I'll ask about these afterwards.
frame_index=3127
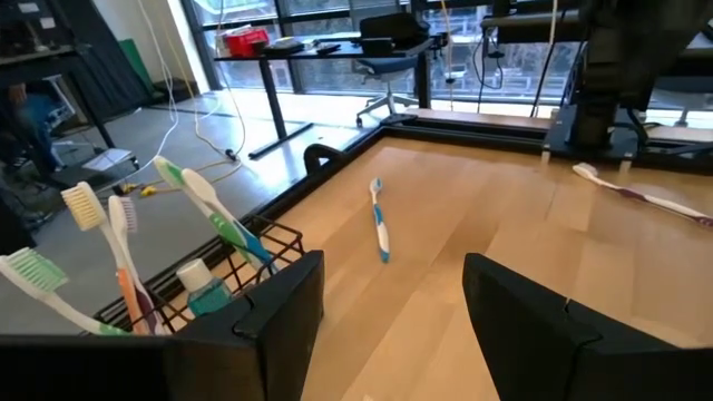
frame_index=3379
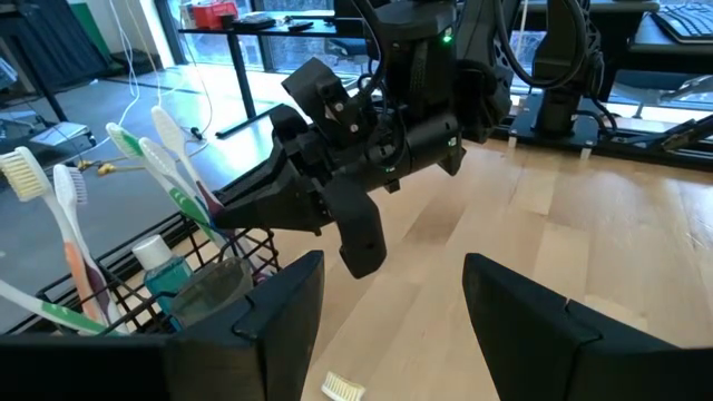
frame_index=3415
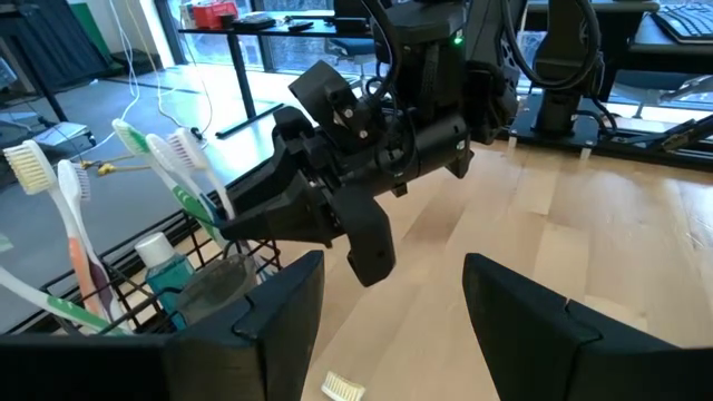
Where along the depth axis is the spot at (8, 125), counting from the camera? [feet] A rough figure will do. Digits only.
9
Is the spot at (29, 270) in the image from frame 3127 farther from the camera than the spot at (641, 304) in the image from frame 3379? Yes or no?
No
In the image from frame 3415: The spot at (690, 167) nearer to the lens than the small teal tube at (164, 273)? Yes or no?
No
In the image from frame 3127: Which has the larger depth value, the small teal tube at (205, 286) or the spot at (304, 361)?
small teal tube at (205, 286)
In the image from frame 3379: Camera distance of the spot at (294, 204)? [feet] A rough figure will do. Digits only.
1
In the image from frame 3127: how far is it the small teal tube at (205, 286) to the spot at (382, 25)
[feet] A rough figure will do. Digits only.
7
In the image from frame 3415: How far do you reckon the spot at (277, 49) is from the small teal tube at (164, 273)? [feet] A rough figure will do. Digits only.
14
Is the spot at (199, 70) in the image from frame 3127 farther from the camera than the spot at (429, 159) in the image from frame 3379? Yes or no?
Yes
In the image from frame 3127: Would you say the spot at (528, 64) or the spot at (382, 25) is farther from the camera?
spot at (528, 64)
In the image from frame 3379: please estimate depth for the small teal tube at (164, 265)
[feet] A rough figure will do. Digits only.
1
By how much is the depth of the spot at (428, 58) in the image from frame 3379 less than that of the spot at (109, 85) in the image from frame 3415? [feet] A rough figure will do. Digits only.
13
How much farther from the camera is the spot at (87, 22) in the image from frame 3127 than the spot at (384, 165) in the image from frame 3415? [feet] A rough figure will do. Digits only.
12
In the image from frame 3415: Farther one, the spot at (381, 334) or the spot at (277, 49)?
spot at (277, 49)
